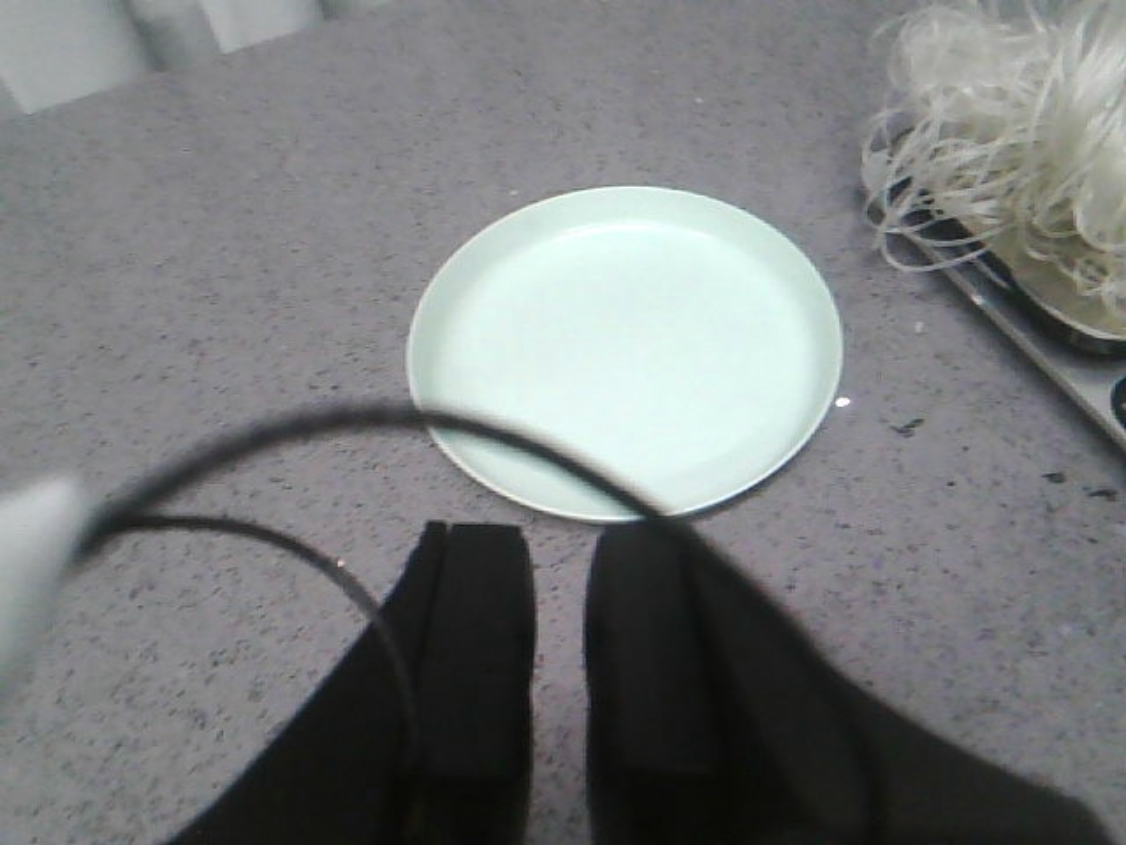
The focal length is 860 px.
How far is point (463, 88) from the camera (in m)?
0.545
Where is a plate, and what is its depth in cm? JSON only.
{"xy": [625, 352], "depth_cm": 39.0}
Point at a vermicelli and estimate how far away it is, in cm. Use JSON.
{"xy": [1021, 124], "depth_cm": 33.5}
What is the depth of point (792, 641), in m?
0.084
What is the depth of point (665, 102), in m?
0.515
